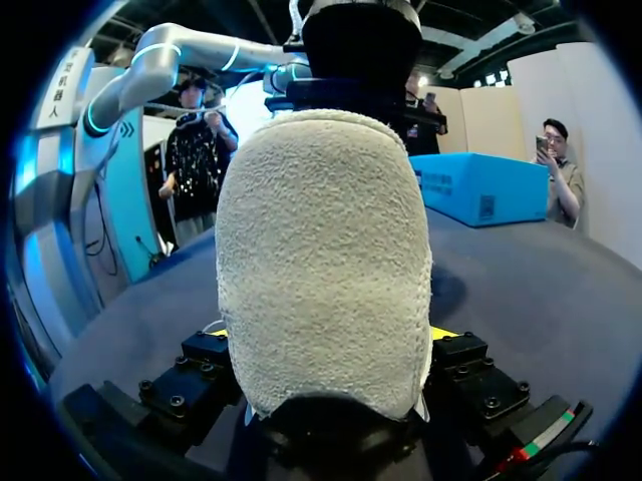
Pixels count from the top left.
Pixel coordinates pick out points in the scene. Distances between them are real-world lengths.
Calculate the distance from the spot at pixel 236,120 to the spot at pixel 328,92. 194.3 centimetres.
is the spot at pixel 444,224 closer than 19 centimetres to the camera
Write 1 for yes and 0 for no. 0
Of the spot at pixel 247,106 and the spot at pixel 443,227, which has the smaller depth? The spot at pixel 443,227.
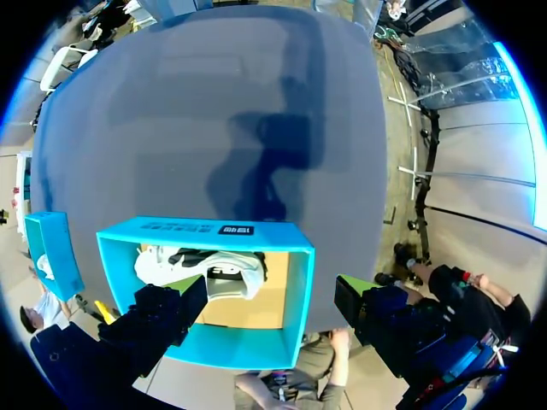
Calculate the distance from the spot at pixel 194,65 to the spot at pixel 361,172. 46.8 centimetres.
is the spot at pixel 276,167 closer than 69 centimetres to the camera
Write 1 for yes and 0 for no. 1
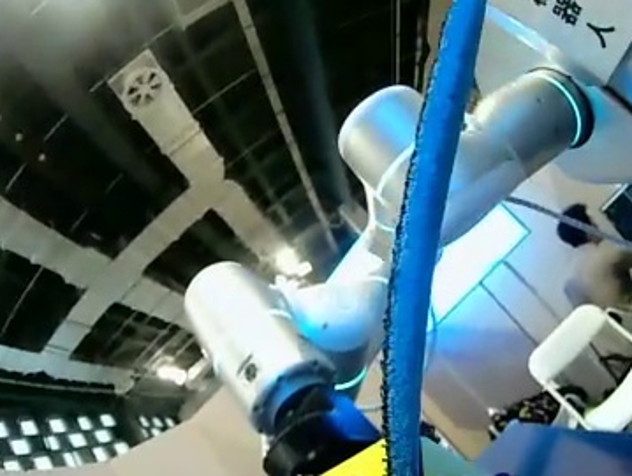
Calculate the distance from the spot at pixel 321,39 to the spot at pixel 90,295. 411.0 centimetres.
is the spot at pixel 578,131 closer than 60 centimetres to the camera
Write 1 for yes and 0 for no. 1
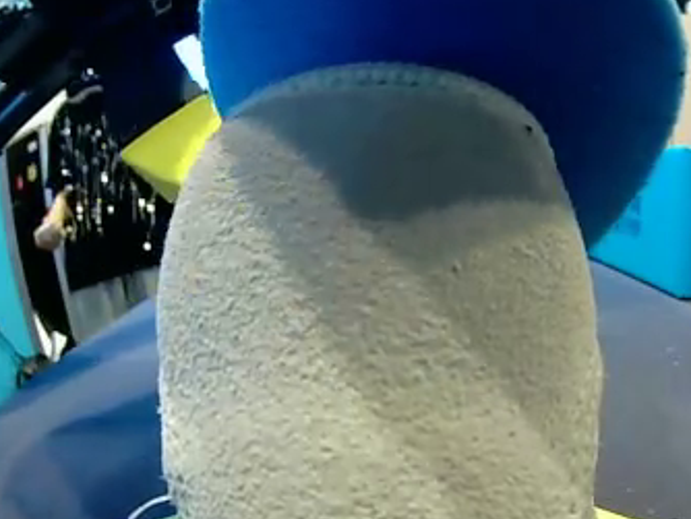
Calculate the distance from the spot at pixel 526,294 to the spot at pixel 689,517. 13.7 centimetres.
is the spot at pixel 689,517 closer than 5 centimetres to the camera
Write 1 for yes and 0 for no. 0
